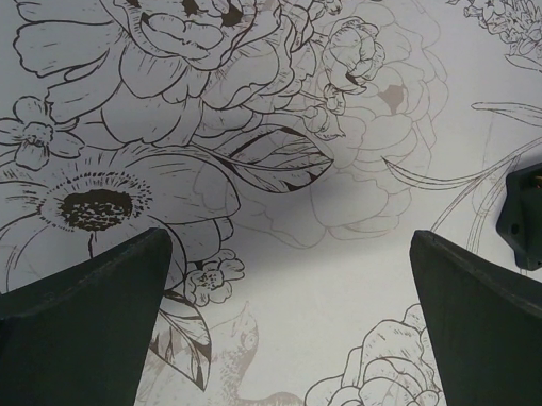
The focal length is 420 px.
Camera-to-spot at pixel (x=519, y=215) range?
About 8.1 inches
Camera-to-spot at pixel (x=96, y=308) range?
About 3.8 inches
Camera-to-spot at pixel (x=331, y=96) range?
About 6.8 inches
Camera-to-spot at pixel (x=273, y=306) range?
About 6.9 inches
